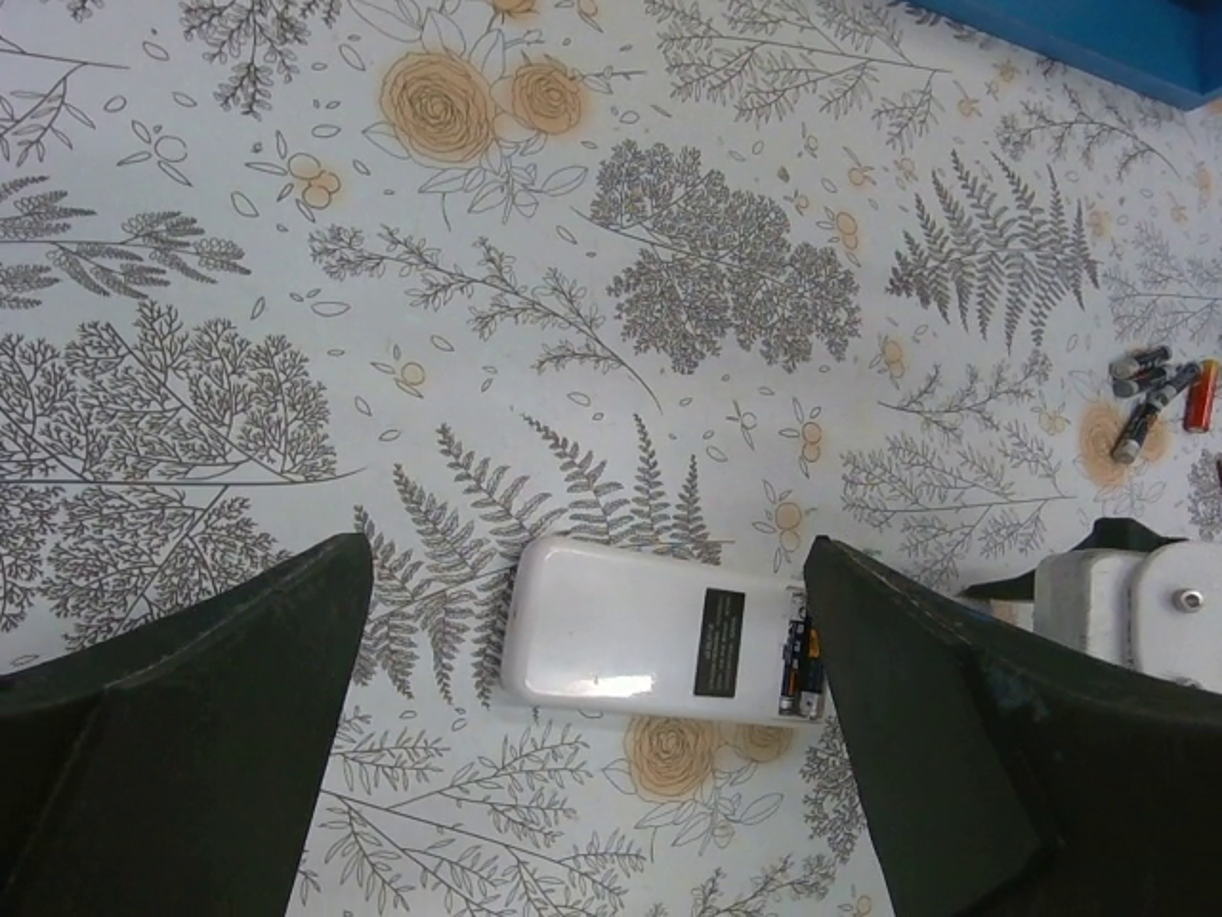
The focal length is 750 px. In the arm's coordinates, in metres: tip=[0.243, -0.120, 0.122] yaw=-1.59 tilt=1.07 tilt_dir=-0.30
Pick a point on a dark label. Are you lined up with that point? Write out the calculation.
Dark label: pixel (722, 606)
Spot straight below the gripper: (448, 558)
Error right in the image ~ 0.092 m
Error up in the image ~ -0.017 m
Image right, in the arm's axes = (cos(yaw), sin(yaw)) = (cos(-1.59), sin(-1.59)) = (-0.019, -1.000)
Image up, in the arm's axes = (-sin(yaw), cos(yaw)) = (1.000, -0.019)
Move = error right * image right + error up * image up = 0.092 * (-0.019, -1.000) + (-0.017) * (1.000, -0.019) = (-0.019, -0.092) m
New position = tip + move = (0.243, -0.120) + (-0.019, -0.092) = (0.224, -0.212) m
Distance to move = sqrt((-0.019)**2 + (-0.092)**2) = 0.094 m
Lined up (within 0.02 m)? 0.094 >= 0.02, so no
